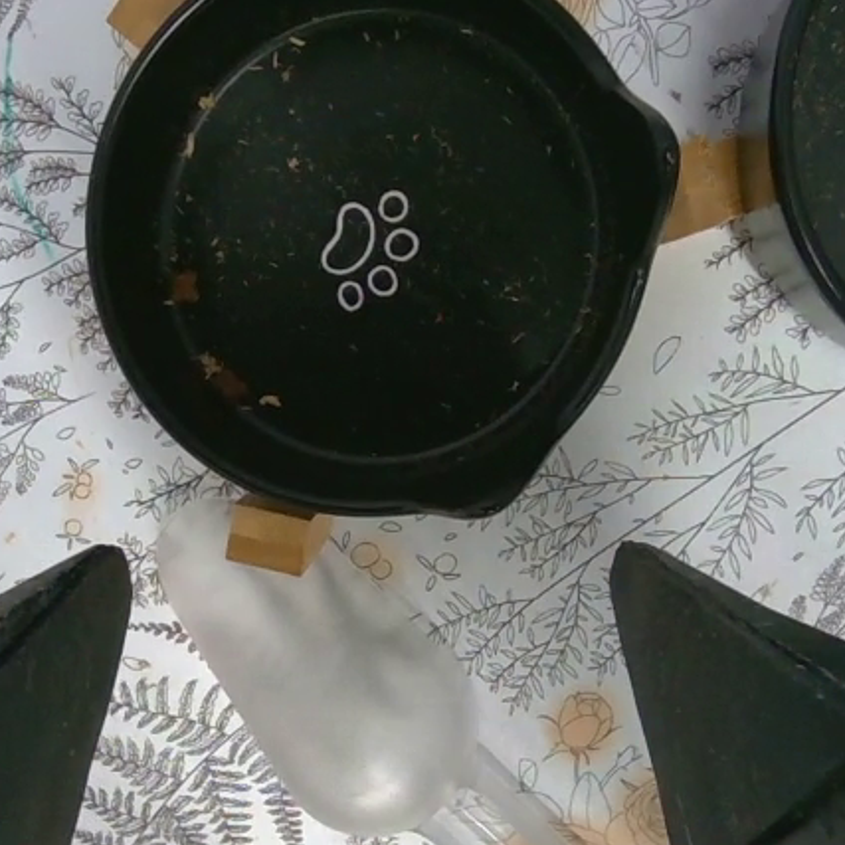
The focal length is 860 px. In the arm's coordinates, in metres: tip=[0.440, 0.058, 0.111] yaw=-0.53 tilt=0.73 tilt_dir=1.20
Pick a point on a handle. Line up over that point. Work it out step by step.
Handle: pixel (491, 828)
Where the gripper would land: (404, 505)
Error right in the image: about 0.020 m
Error up in the image: about -0.117 m
Image right, in the arm's axes = (cos(yaw), sin(yaw)) = (cos(-0.53), sin(-0.53)) = (0.863, -0.506)
Image up, in the arm's axes = (-sin(yaw), cos(yaw)) = (0.506, 0.863)
Move = error right * image right + error up * image up = 0.020 * (0.863, -0.506) + (-0.117) * (0.506, 0.863) = (-0.042, -0.111) m
Goal = tip + move = (0.440, 0.058) + (-0.042, -0.111) = (0.398, -0.053) m
Length of the move = sqrt((-0.042)^2 + (-0.111)^2) = 0.119 m
Already lined up (within 0.02 m)? 0.119 >= 0.02, so no
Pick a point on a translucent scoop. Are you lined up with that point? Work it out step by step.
Translucent scoop: pixel (345, 687)
Where the gripper would land: (404, 505)
Error right in the image: about -0.027 m
Error up in the image: about -0.071 m
Image right, in the arm's axes = (cos(yaw), sin(yaw)) = (cos(-0.53), sin(-0.53)) = (0.863, -0.506)
Image up, in the arm's axes = (-sin(yaw), cos(yaw)) = (0.506, 0.863)
Move = error right * image right + error up * image up = -0.027 * (0.863, -0.506) + (-0.071) * (0.506, 0.863) = (-0.059, -0.048) m
Goal = tip + move = (0.440, 0.058) + (-0.059, -0.048) = (0.381, 0.010) m
Length of the move = sqrt((-0.059)^2 + (-0.048)^2) = 0.076 m
Lined up (within 0.02 m)? 0.076 >= 0.02, so no
